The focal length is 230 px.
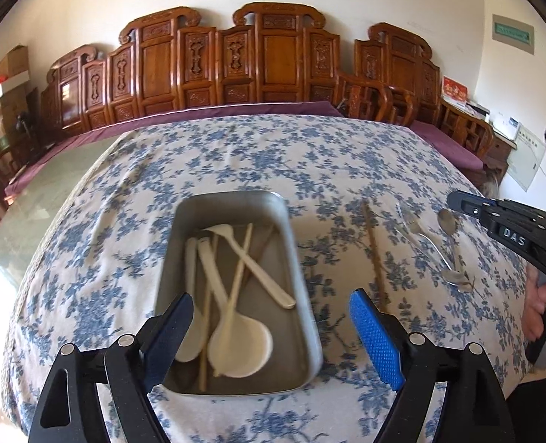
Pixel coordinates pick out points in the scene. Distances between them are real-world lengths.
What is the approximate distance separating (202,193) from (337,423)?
347 mm

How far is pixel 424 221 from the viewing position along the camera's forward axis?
319mm

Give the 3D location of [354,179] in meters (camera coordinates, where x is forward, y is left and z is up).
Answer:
(0.393, -0.146, 0.076)

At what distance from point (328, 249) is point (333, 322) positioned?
0.309 ft

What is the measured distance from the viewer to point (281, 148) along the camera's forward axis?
1.537 ft

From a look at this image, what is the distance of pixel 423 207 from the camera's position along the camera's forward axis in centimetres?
34.6

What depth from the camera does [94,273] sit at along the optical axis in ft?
0.744

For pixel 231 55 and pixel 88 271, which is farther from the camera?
pixel 231 55

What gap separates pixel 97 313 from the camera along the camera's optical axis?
18.9 cm

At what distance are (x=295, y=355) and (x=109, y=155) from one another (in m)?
0.601

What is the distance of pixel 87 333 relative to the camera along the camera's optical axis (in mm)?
169

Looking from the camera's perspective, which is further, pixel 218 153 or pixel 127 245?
pixel 218 153

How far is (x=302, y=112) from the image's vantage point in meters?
1.021

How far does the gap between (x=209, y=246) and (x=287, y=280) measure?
0.093 m

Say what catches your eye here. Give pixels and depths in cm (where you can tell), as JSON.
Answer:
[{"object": "bare glass strip", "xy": [48, 187]}, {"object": "metal spoon", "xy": [450, 228], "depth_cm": 29.9}, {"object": "grey metal tray", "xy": [278, 252], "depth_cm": 26.7}, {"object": "table", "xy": [235, 149], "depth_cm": 45.7}, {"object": "brown chopstick", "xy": [374, 250], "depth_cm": 27.3}, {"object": "metal fork", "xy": [422, 235], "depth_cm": 29.2}]

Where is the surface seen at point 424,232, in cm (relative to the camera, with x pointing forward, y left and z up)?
(30.0, -23.4, -1.5)

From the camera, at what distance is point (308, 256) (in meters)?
0.264
